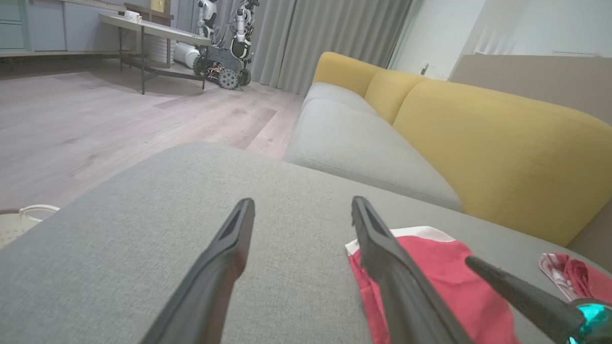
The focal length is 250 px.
- What's the distance from my viewpoint to pixel <187, 19>? Answer in a sentence.
- Pixel <187, 19> lies at roughly 3.23 m from the camera.
- What's the range from the camera to pixel <164, 229>? Answer in a sentence.
- The depth of pixel <164, 229> is 0.28 m.
- So how far away from us is the yellow backrest at <482, 142> in this picture? Answer in a sentence.
- The estimated depth of the yellow backrest at <482, 142> from the camera is 0.83 m.
- Is the table at <150, 28> nearer the camera than pixel <533, 209>, or is it the reverse? Answer in a sentence.
- Looking at the table at <150, 28> and pixel <533, 209>, the camera sits closer to pixel <533, 209>.
- Is pixel <105, 119> farther from the camera than pixel <523, 32>?
- No
- Please identify which of pixel <378, 75> and pixel <374, 312> is nearest the camera. Answer in a sentence.
- Between pixel <378, 75> and pixel <374, 312>, the one closer to the camera is pixel <374, 312>.
